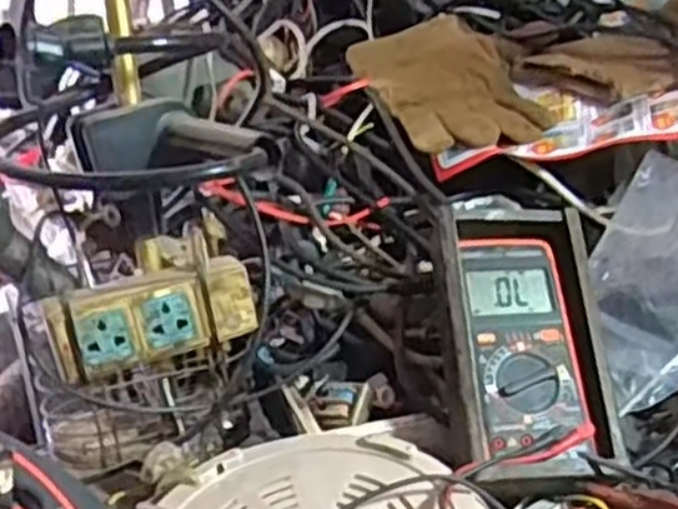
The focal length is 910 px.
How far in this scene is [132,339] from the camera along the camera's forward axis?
0.632m

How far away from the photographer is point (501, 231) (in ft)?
2.186

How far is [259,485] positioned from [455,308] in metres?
0.177

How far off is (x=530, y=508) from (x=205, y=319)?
0.257 m

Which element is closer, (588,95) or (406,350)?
(406,350)

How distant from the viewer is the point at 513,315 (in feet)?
2.082

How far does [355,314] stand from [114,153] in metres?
0.207

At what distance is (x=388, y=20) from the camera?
1.198 meters

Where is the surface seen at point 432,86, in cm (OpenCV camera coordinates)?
(9.3, -16.1, 91.2)

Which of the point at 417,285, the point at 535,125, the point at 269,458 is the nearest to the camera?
the point at 269,458

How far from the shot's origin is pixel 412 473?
557mm

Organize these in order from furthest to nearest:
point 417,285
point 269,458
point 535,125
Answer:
point 535,125
point 417,285
point 269,458

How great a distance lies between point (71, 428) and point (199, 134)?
24.6 cm

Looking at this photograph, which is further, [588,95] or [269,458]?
[588,95]

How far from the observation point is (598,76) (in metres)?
0.849

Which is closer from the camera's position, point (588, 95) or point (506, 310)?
point (506, 310)

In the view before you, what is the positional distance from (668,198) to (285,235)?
309 mm

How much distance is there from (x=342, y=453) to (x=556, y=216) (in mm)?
239

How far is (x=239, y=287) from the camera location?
653 millimetres

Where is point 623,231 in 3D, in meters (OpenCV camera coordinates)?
(0.239, -0.020, 0.754)

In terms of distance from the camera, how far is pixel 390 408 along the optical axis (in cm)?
65.9

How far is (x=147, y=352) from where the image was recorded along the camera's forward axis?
25.08 inches

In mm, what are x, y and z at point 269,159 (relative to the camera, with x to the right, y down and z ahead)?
(-40, -55, 570)
